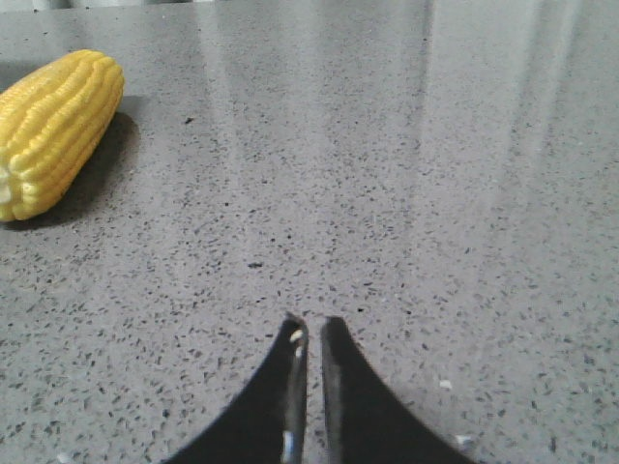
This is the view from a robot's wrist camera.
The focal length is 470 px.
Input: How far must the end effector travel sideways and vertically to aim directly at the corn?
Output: Just 122 mm left and 39 mm up.
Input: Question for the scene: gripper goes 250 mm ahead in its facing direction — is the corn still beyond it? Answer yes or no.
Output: no
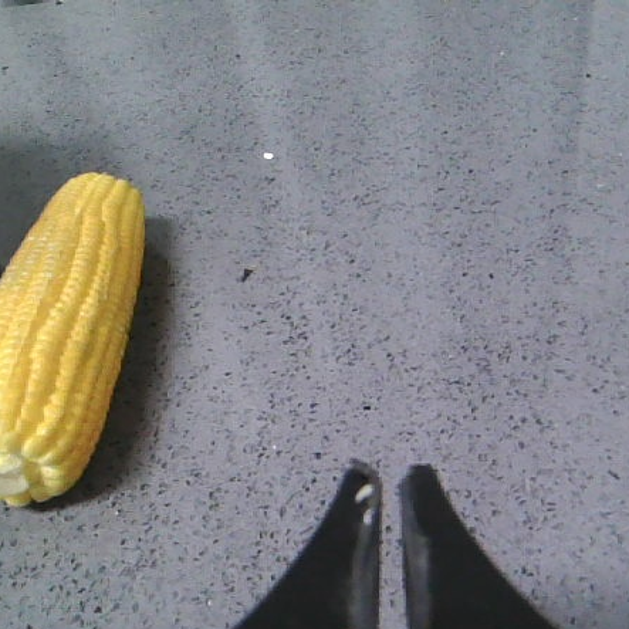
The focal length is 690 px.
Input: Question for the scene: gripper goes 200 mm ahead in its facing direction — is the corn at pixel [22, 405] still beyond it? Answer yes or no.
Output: no
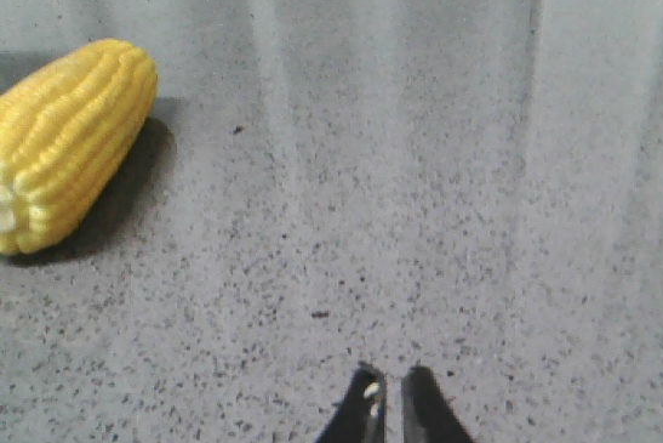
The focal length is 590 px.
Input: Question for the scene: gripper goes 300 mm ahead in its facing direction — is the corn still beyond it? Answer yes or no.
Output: no
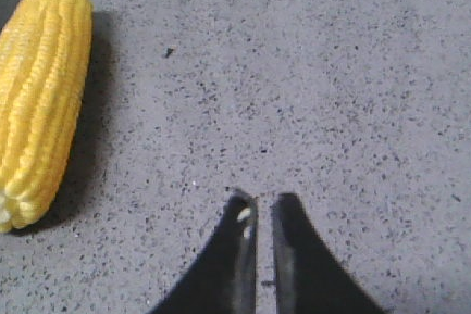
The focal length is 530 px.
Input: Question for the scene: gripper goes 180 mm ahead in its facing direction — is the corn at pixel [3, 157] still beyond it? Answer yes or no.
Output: no
